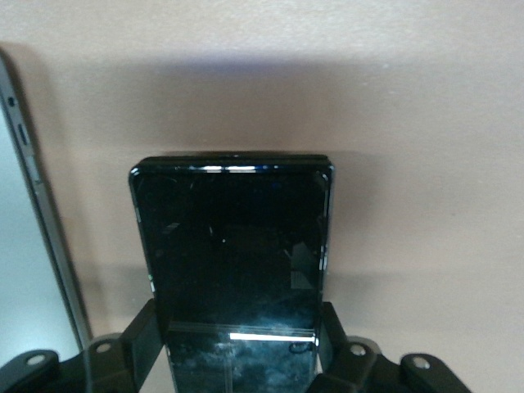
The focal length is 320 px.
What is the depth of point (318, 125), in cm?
12.1
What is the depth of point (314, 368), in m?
0.144
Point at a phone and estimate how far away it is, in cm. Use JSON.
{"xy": [233, 225], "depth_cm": 11.7}
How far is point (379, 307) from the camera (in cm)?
15.4
